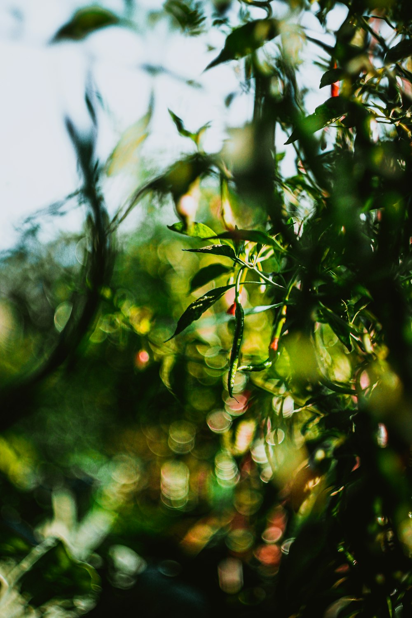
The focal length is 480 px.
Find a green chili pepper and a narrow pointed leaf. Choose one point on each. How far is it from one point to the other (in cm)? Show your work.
Green chili pepper: at (236, 336), depth ~ 33.3 cm
Narrow pointed leaf: at (251, 237), depth ~ 34.7 cm
Gap across the image ~ 7.2 cm
Depth gap = 34.7 - 33.3 = 1.4 cm
Straight-line distance = sqrt(gap across the image**2 + depth gap**2) = sqrt(7.2**2 + 1.4**2) = 7.3 cm
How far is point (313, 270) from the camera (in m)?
0.36
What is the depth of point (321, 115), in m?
0.34
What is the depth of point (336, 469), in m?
0.43
